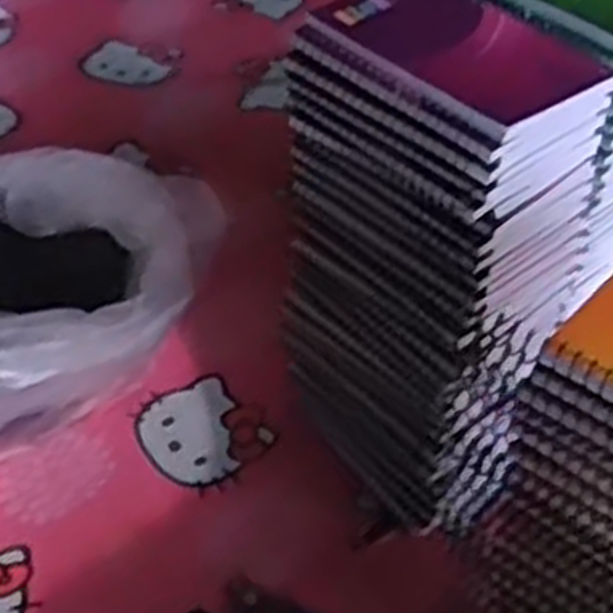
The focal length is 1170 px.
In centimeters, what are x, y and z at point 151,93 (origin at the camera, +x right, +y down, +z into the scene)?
(-13.7, -19.0, 104.8)

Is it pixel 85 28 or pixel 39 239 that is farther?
pixel 85 28

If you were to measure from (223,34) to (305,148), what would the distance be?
1.768 feet

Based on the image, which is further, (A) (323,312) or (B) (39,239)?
(B) (39,239)

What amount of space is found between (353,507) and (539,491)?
25.7 centimetres

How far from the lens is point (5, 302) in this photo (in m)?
0.778

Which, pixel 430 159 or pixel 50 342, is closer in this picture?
pixel 430 159

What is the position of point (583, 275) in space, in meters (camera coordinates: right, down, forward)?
(0.155, -0.017, 0.645)

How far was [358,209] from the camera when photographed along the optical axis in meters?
0.595

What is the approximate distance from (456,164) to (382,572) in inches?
10.34

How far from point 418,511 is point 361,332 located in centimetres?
11.7

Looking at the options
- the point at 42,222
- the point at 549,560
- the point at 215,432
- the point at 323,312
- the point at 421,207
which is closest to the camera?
the point at 549,560

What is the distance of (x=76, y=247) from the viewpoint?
863 mm

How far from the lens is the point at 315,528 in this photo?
69.6 cm

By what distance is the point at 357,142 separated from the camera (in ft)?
1.853

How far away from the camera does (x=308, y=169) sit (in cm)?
61.0

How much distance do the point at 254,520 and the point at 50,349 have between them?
0.154m

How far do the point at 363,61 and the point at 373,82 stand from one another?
0.57 inches

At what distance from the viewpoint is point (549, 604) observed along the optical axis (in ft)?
1.661

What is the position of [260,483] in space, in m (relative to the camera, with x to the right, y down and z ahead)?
(-0.027, 0.107, 0.725)

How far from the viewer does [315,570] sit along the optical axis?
0.672 meters

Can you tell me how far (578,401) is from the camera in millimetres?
411

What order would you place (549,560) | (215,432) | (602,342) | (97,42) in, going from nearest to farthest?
(602,342) → (549,560) → (215,432) → (97,42)
